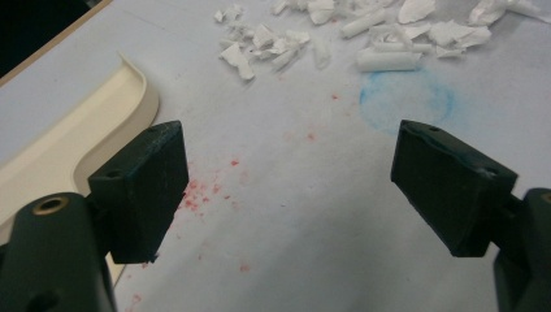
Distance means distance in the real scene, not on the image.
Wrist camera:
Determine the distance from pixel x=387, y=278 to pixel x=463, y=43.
about 13 centimetres

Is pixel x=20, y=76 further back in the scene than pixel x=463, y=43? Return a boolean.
true

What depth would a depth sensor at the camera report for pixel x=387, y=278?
about 11 centimetres

